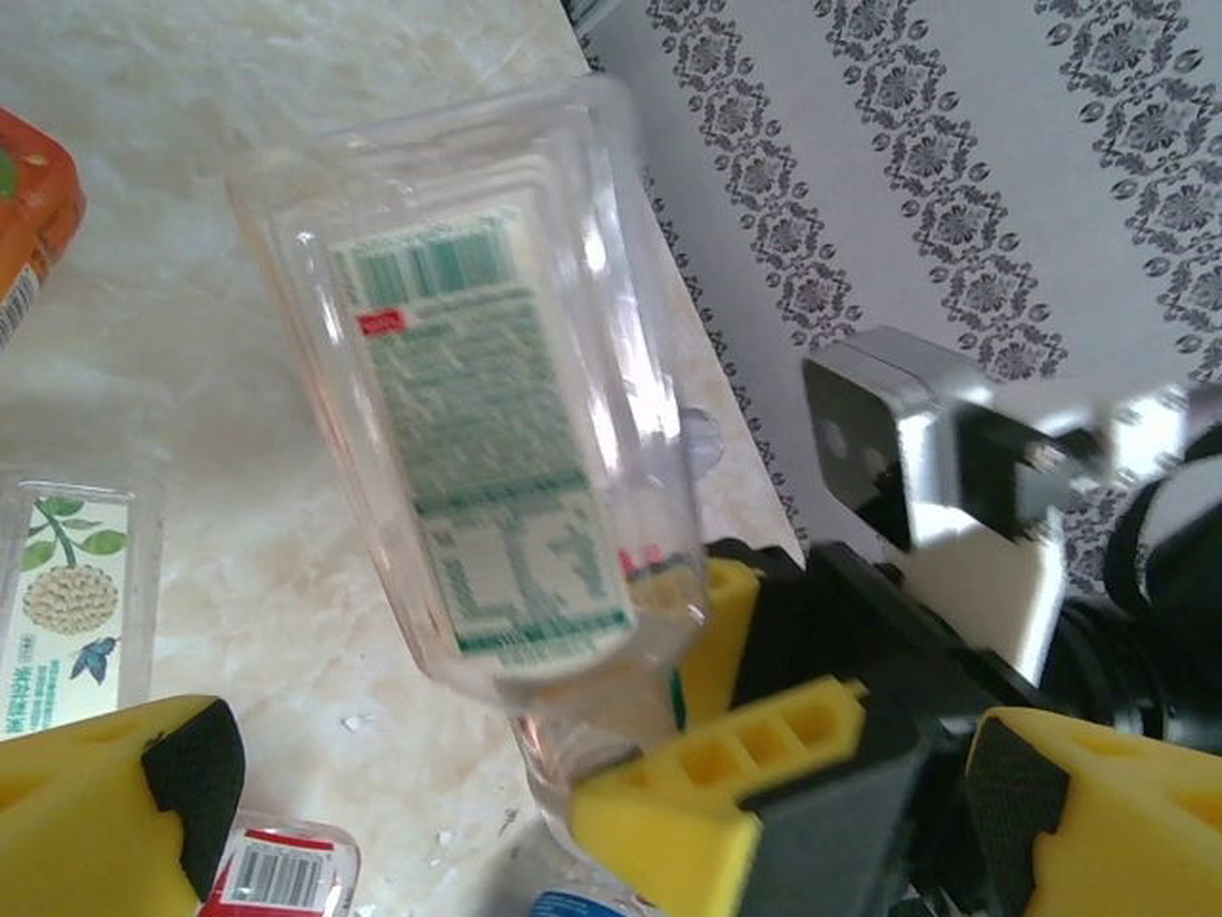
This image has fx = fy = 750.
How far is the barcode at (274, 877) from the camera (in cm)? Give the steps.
True size ≈ 2.6 cm
Opposite edges: (237, 871), (317, 884)
Size in pixels = √((317 − 237)² + (884 − 871)²) = 81 px
Depth = focal length × true size / size in pixels = 750 × 2.6 / 81 = 24.1 cm
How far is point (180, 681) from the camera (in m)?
0.30
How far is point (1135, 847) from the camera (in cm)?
6.6
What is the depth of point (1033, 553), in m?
0.16
